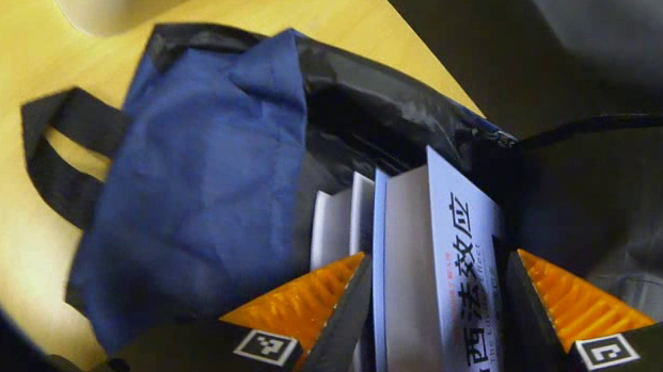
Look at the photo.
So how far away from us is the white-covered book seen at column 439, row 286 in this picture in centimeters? 11.6
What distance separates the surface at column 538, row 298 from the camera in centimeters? 9.5
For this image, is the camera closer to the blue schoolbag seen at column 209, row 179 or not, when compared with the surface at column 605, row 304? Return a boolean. False
